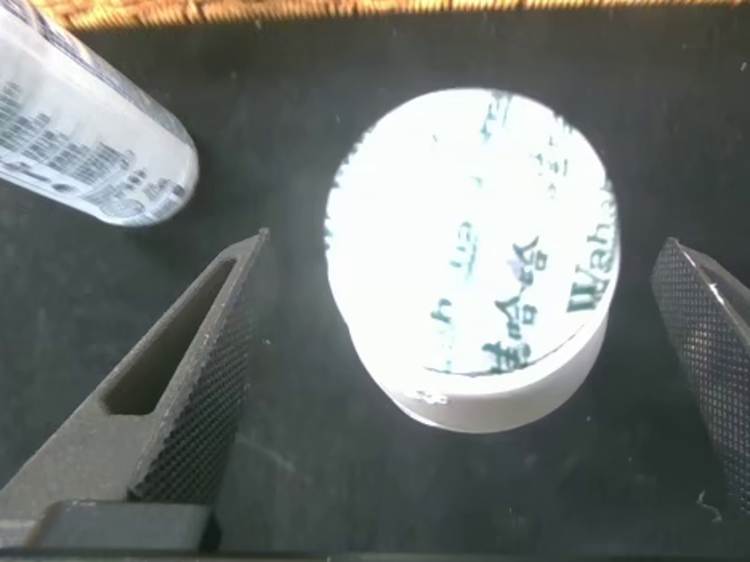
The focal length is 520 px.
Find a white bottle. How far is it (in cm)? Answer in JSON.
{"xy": [32, 112], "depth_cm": 13.9}
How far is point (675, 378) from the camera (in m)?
0.179
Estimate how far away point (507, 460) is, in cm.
18.1
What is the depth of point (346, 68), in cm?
21.6
